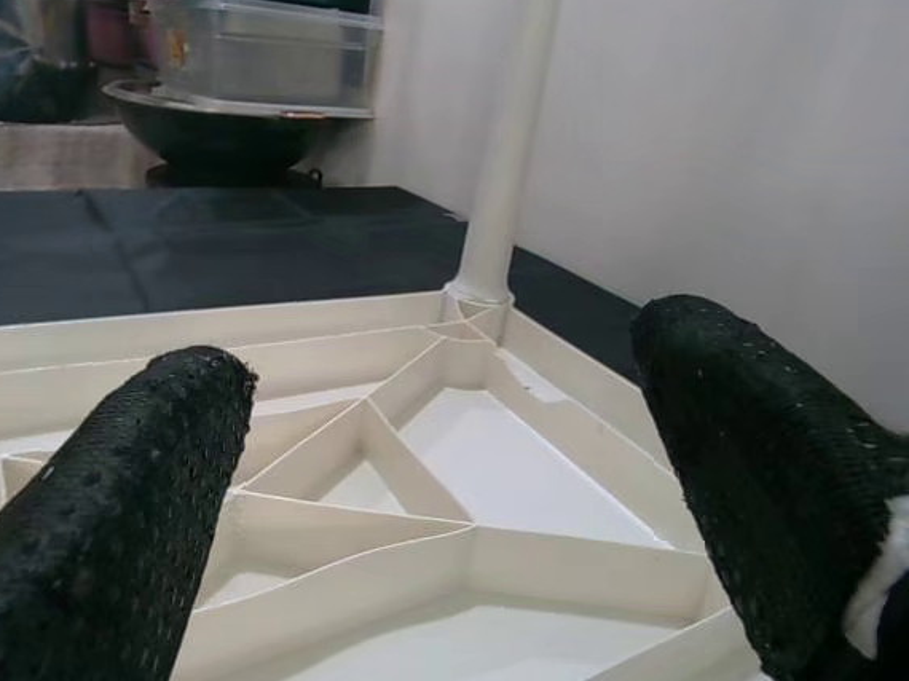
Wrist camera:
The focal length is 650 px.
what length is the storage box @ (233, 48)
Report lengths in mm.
It's 345 millimetres long.
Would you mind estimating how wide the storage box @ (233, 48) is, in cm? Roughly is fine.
13 centimetres wide.
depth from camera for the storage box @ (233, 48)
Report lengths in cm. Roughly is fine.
About 87 centimetres from the camera.
